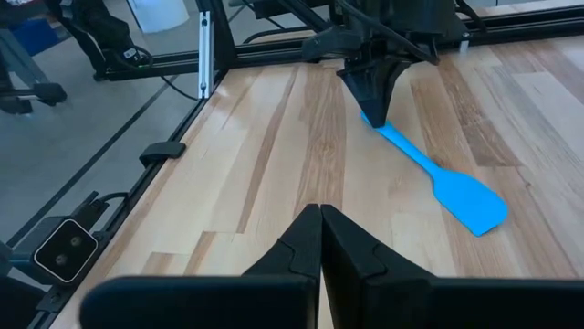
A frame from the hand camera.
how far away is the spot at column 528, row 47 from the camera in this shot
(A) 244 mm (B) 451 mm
B

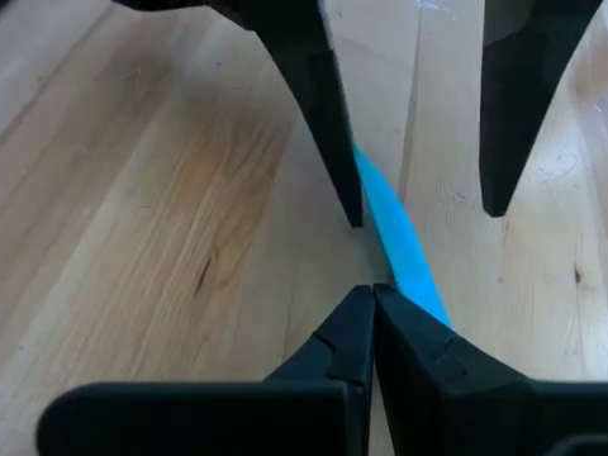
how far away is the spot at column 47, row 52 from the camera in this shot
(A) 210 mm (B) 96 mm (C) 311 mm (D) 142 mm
D

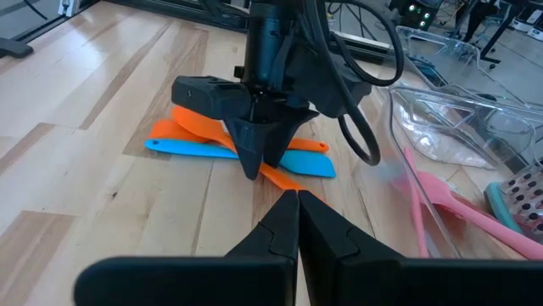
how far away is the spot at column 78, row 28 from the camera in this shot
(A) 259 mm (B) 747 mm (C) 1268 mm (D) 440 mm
D

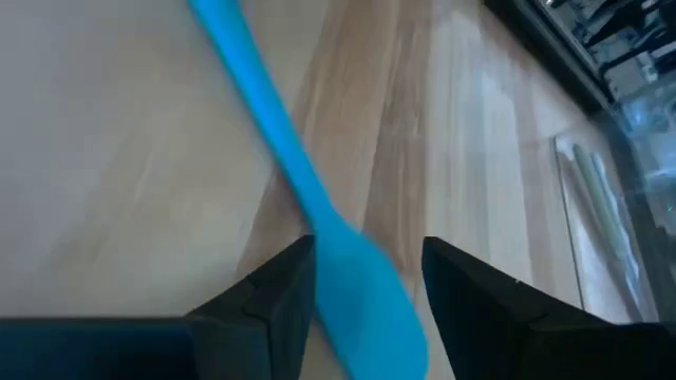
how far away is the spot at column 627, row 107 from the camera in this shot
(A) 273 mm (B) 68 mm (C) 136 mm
A

